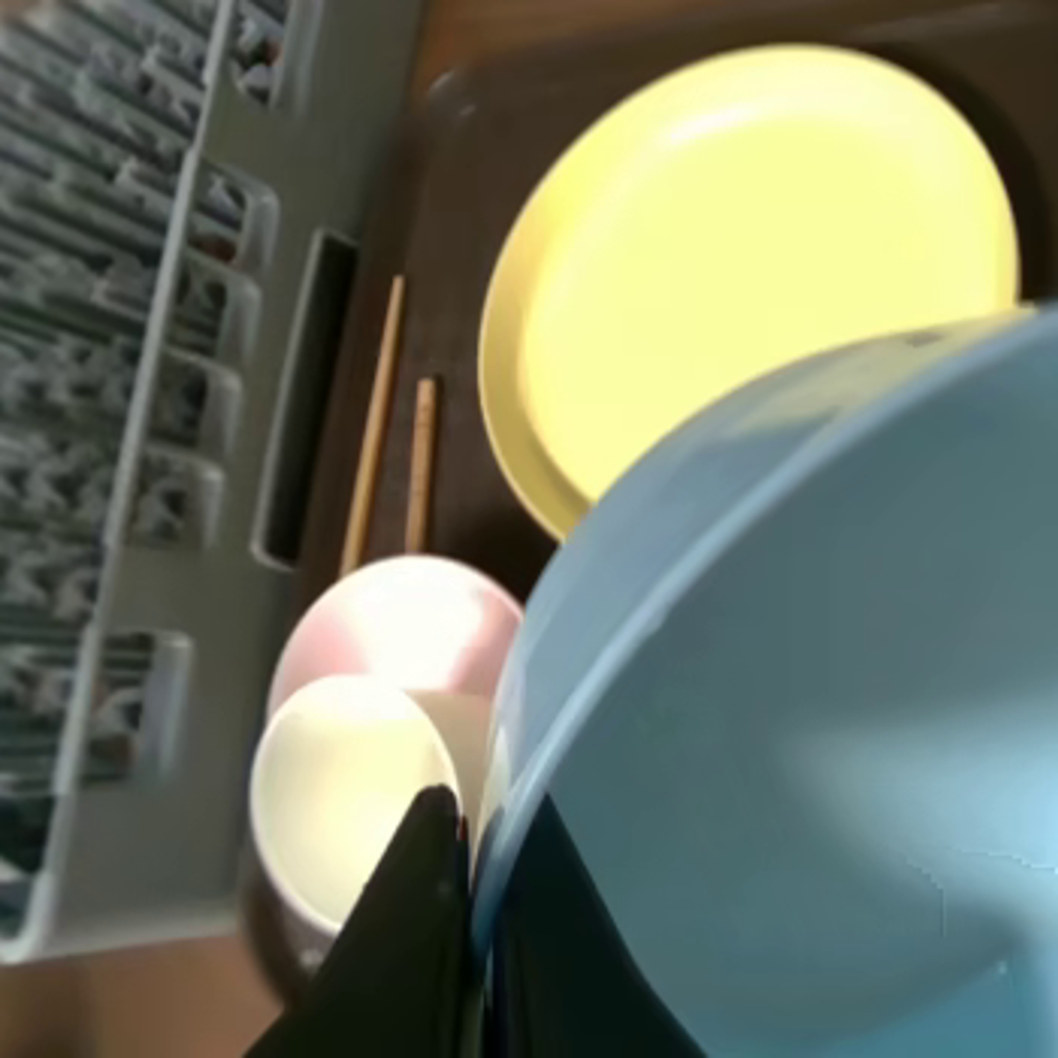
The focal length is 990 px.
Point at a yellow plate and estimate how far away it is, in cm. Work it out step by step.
Pixel: (769, 222)
Edges: (481, 375), (967, 124)
Span in pixels = √((967 - 481)² + (375 - 124)²) = 547 px
Real span ≈ 18.0 cm
Depth = focal length × real span / span in pixels = 990 × 18.0 / 547 = 32.6 cm
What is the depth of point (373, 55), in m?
0.443
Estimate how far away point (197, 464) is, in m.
0.398
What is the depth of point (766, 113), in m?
0.336
